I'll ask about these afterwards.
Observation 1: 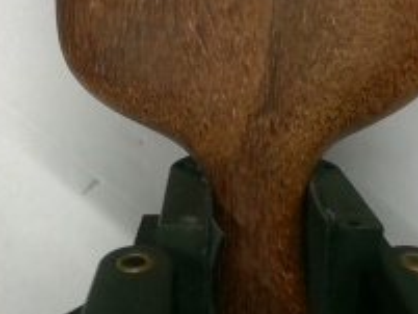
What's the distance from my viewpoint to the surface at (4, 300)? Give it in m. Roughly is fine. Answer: 0.12 m
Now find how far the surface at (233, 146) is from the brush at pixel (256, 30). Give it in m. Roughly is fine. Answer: 0.02 m
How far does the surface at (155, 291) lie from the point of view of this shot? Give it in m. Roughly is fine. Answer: 0.06 m
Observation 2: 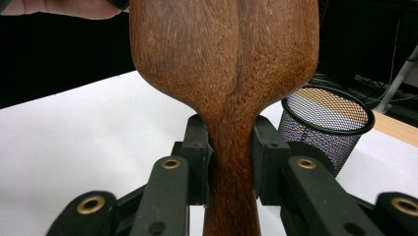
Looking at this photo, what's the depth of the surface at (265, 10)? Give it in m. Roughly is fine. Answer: 0.08 m
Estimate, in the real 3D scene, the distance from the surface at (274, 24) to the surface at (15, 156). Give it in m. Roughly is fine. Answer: 0.37 m
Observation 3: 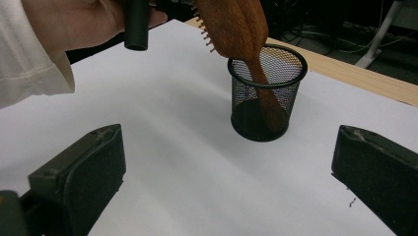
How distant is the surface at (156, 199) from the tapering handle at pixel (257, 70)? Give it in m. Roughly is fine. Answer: 0.19 m
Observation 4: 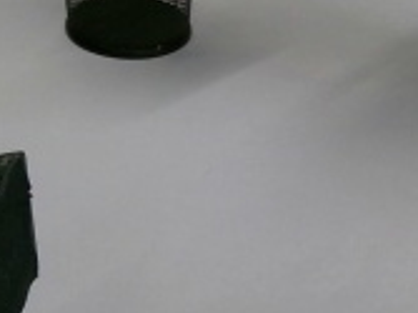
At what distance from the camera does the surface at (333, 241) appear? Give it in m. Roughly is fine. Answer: 0.24 m
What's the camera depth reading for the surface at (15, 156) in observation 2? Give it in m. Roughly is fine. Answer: 0.29 m
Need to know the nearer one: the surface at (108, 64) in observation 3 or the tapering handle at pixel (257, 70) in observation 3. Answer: the tapering handle at pixel (257, 70) in observation 3
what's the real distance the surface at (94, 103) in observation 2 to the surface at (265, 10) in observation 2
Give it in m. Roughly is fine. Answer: 0.39 m
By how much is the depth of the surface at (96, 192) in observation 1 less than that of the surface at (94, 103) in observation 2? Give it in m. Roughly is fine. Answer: 0.27 m
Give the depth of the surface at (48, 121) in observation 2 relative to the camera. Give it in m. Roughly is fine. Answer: 0.35 m
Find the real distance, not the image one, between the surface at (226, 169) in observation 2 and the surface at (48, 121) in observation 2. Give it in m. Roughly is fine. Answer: 0.38 m
